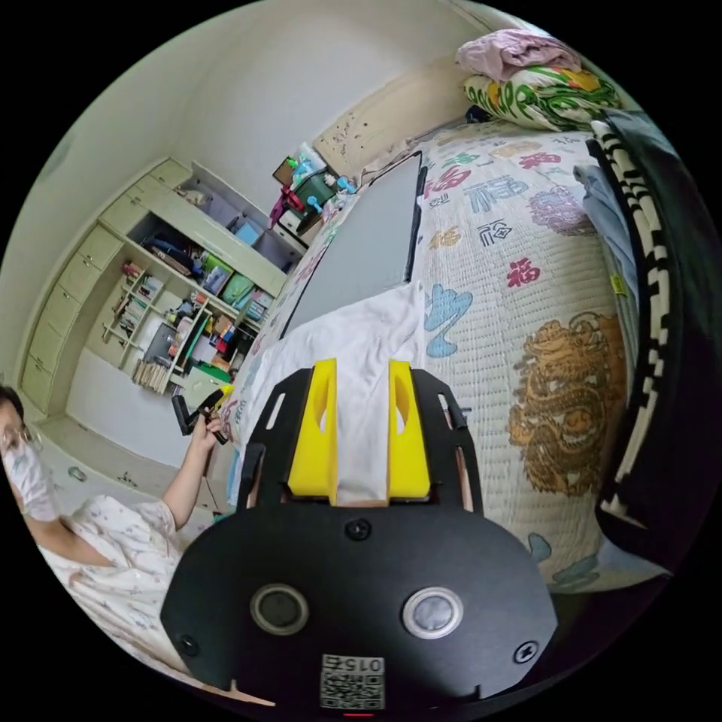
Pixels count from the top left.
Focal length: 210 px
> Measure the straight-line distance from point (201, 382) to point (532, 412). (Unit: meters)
5.83m
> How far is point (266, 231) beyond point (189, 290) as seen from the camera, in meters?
1.09m
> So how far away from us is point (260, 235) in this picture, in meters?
5.52m
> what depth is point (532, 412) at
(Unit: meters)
0.36m
